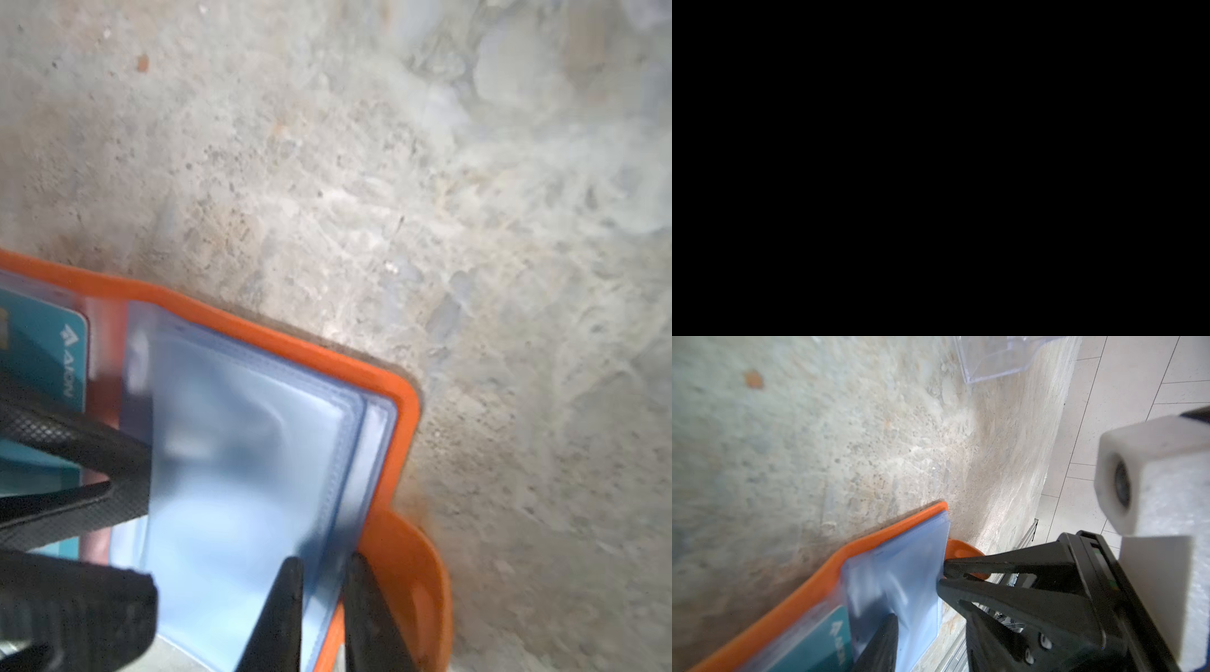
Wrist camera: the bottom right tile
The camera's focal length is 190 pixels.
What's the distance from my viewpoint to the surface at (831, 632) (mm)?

About 68 mm

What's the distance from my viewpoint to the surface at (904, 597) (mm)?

About 104 mm

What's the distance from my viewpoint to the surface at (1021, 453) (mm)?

About 251 mm

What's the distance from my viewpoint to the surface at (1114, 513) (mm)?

About 74 mm

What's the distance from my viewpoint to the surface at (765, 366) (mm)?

About 44 mm

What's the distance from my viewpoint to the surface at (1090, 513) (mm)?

About 551 mm

